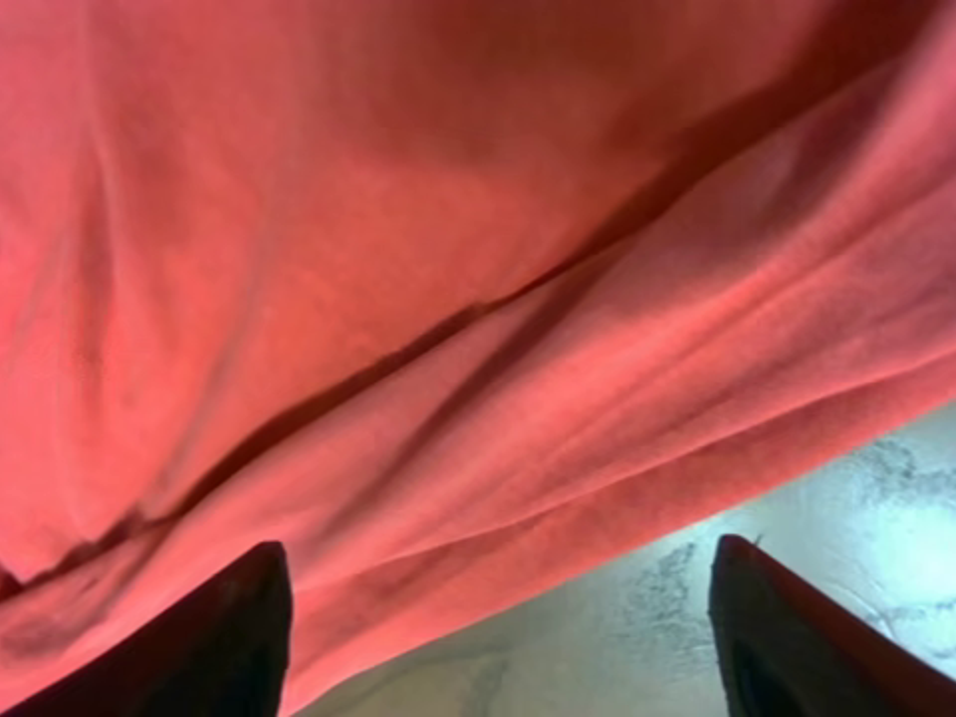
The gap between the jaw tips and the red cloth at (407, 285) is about 4in.
